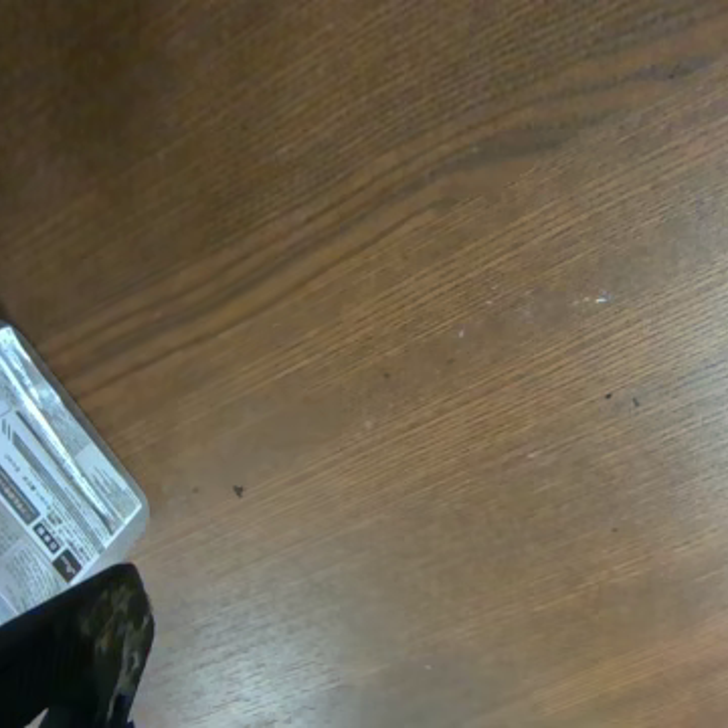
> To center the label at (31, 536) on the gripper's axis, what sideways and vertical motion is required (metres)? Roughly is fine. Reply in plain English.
It's 0.15 m left and 0.08 m down.
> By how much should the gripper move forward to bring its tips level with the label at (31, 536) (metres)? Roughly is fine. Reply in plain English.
0.11 m forward.
